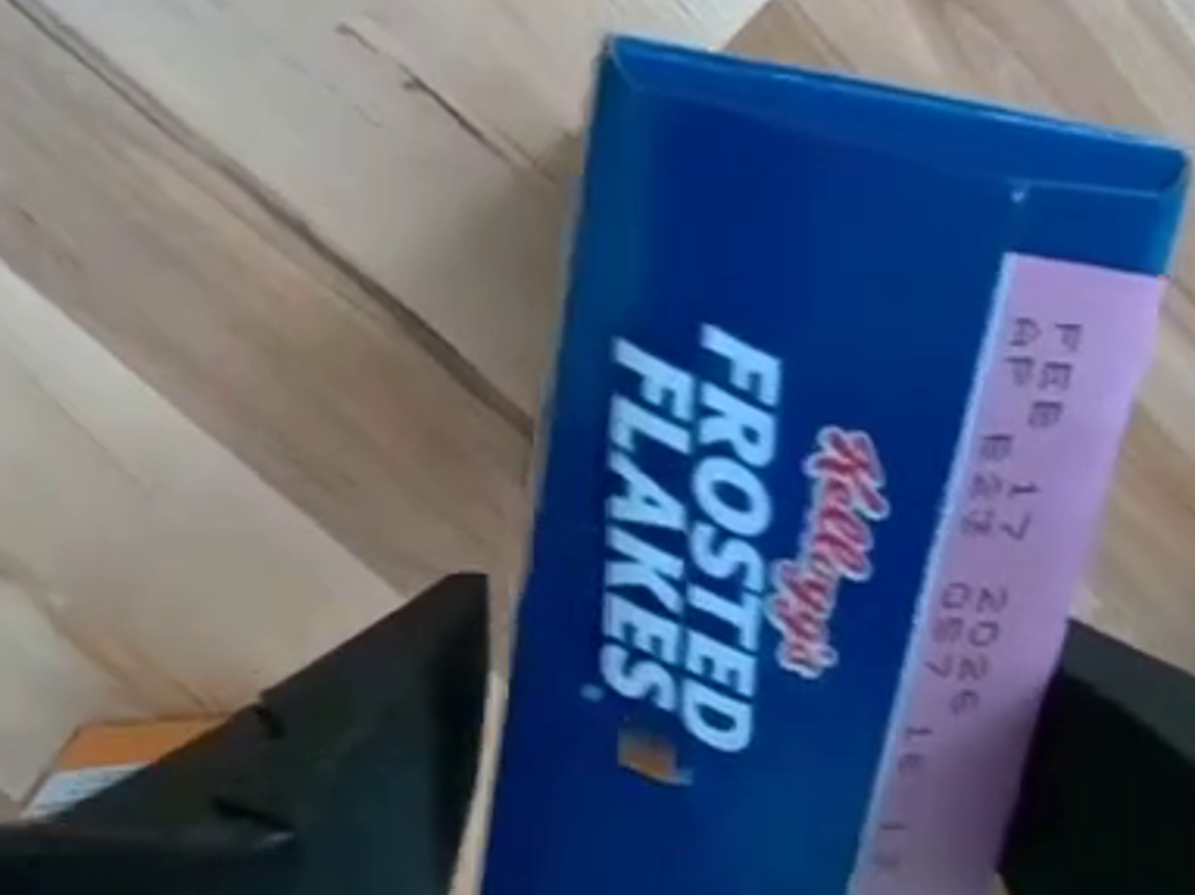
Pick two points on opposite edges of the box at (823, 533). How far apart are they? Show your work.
Real size ≈ 4.2 cm
Endpoints: (541, 486), (1080, 576)
Size in pixels = √((1080 − 541)² + (576 − 486)²) = 546 px
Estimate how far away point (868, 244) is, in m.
0.070
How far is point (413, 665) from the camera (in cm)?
8.1
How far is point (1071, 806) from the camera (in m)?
0.078
